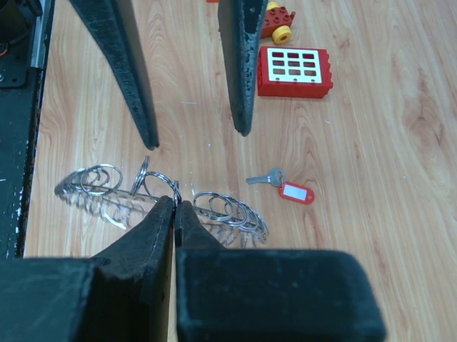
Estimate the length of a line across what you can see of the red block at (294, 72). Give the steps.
True size ≈ 6.9 cm
Edge pixels: (294, 97), (296, 48)
Size in the image = √((296 − 294)² + (97 − 48)²) = 49 px
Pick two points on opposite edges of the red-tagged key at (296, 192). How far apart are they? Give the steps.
True size ≈ 4.8 cm
Edge pixels: (279, 187), (314, 198)
Size in the image = √((314 − 279)² + (198 − 187)²) = 37 px
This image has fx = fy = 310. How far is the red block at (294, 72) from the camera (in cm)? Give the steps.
Distance from the camera = focal length × true size / size in the image = 310 × 6.9 / 49 = 43.7 cm
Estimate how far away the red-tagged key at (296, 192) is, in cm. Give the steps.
Distance from the camera = focal length × true size / size in the image = 310 × 4.8 / 37 = 40.2 cm
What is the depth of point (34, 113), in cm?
43.8
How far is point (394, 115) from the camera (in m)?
0.44
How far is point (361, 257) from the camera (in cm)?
37.9
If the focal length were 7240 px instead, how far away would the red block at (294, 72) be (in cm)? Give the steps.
Distance from the camera = focal length × true size / size in the image = 7240 × 6.9 / 49 = 1019.5 cm
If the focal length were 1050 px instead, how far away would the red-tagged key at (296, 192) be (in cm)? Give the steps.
Distance from the camera = focal length × true size / size in the image = 1050 × 4.8 / 37 = 136.2 cm
